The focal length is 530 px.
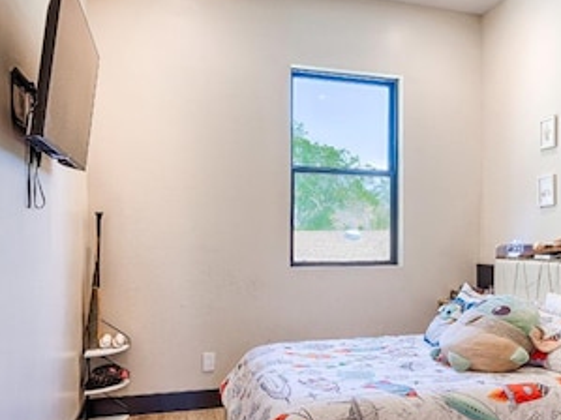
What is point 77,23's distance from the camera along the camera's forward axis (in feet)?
7.26

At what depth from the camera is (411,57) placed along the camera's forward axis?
4.32 metres

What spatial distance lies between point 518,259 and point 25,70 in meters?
3.16

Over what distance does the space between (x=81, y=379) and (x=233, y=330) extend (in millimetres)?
1029

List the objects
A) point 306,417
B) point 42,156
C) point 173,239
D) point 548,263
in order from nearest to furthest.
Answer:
point 306,417 < point 42,156 < point 548,263 < point 173,239

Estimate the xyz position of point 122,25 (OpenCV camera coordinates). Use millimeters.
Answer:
(-1054, -1257, 3911)

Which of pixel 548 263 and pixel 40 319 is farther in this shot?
pixel 548 263

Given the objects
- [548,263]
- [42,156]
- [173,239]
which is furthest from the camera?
[173,239]

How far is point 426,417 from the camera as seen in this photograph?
84.7 inches

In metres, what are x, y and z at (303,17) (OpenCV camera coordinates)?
(0.19, -1.45, 4.15)

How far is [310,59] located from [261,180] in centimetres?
101

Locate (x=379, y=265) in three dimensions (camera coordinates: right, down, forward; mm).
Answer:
(811, 449, 4188)

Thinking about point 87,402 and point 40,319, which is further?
point 87,402

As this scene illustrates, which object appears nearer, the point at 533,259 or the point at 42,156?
the point at 42,156

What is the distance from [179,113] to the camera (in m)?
3.96

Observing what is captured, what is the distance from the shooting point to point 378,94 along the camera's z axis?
4383 mm

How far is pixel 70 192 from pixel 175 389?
157 centimetres

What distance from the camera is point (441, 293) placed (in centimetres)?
427

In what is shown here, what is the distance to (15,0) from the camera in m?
2.16

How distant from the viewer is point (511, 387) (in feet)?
7.51

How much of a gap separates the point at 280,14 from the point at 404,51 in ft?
3.37

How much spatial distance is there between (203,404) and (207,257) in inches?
41.6

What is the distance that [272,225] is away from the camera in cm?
404
